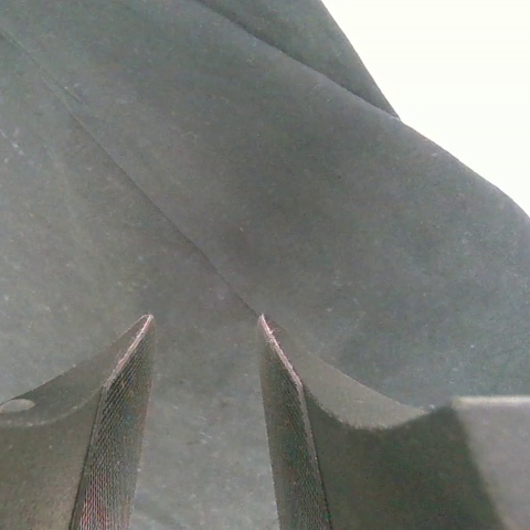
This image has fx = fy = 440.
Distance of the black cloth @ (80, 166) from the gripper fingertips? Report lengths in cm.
Approx. 11.7 centimetres.
